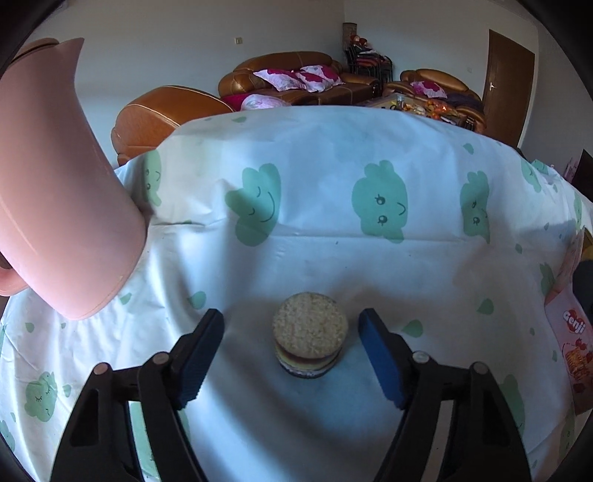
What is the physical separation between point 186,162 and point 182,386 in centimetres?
16.8

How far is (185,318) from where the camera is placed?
4.59 inches

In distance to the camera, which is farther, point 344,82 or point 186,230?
point 344,82

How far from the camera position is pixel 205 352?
8.7 cm

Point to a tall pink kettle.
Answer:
(59, 208)

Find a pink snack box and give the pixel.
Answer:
(567, 334)

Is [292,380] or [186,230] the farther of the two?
[186,230]

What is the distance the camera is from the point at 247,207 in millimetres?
166

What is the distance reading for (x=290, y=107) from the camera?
0.18 metres

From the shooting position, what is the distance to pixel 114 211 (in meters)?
0.14

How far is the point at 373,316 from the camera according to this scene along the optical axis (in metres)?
0.10

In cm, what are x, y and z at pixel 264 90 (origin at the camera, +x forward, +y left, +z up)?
(169.9, 23.7, 151.2)

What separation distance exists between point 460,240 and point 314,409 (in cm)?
15.7

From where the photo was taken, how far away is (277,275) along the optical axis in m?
0.14

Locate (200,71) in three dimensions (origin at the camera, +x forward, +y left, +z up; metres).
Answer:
(1.565, 0.883, 1.806)

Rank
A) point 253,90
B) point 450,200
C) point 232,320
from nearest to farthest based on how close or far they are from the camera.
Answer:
point 232,320, point 450,200, point 253,90

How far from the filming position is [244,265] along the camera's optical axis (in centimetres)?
14.0

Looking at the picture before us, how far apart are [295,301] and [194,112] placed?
97.6cm

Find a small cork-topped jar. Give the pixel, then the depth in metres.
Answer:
(310, 344), 0.086 metres

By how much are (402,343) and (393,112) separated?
0.611 ft
